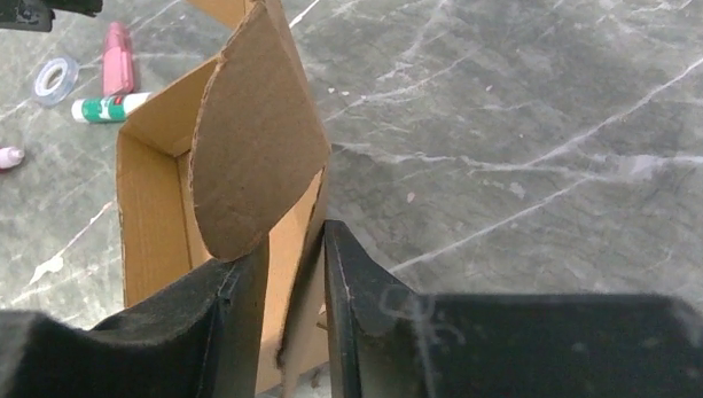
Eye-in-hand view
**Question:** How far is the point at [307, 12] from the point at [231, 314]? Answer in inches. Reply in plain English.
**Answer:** Measured in 3D, the distance from the point at [307, 12] to the point at [231, 314] is 11.8 inches.

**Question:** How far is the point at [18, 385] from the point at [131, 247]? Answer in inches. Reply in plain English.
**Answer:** Measured in 3D, the distance from the point at [18, 385] to the point at [131, 247] is 10.2 inches.

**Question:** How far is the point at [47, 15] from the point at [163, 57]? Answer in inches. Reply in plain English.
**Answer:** Measured in 3D, the distance from the point at [47, 15] to the point at [163, 57] is 5.3 inches.

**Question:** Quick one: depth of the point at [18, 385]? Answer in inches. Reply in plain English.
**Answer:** The depth of the point at [18, 385] is 1.3 inches.

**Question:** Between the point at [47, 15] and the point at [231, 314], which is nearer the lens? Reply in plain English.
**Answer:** In the depth comparison of the point at [231, 314] and the point at [47, 15], the closer one is the point at [231, 314].

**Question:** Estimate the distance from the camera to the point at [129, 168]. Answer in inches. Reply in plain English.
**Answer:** Looking through the camera, the point at [129, 168] is about 11.7 inches away.

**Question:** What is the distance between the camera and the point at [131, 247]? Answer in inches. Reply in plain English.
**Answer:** In this image, the depth of the point at [131, 247] is roughly 10.7 inches.

